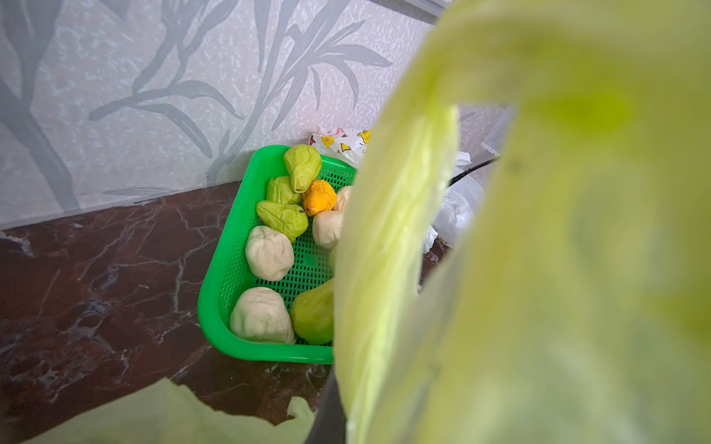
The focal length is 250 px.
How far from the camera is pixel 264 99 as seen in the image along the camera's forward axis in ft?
1.629

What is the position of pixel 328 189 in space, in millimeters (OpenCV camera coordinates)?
(-50, -56, 481)

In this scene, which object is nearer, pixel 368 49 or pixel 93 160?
pixel 93 160

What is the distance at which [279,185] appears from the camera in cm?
46.7

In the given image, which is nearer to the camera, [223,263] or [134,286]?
[223,263]

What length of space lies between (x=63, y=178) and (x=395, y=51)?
0.696m

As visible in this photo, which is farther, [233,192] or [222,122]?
[233,192]

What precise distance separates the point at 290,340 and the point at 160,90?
1.301ft

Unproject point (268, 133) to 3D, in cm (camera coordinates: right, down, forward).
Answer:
(-18.8, -18.0, 54.9)

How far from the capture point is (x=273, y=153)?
1.576ft

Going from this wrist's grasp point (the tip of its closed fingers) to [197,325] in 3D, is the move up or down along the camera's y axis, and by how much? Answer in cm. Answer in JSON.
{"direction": "down", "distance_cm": 8.2}

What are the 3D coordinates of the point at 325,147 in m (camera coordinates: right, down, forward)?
(-0.059, -0.142, 0.518)

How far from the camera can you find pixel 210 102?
43.4 cm

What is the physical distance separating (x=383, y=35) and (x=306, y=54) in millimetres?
211

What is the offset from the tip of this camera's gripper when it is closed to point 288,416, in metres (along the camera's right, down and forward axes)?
(-0.080, 0.174, 0.208)

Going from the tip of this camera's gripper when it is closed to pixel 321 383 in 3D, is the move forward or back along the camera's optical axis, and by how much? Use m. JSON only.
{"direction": "forward", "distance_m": 0.245}

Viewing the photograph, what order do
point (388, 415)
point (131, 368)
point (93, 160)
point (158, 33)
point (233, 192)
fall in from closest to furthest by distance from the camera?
1. point (388, 415)
2. point (131, 368)
3. point (158, 33)
4. point (93, 160)
5. point (233, 192)

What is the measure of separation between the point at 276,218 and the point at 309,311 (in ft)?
0.540

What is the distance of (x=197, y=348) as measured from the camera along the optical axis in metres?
0.319

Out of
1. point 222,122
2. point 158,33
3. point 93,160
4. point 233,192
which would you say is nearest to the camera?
point 158,33

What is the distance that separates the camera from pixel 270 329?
30.1cm

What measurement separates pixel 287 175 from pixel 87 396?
388 millimetres

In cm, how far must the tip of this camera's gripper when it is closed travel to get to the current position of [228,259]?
26.9

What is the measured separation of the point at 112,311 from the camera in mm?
314

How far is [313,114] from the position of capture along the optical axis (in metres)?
0.599

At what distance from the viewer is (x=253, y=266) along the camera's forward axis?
1.177 feet
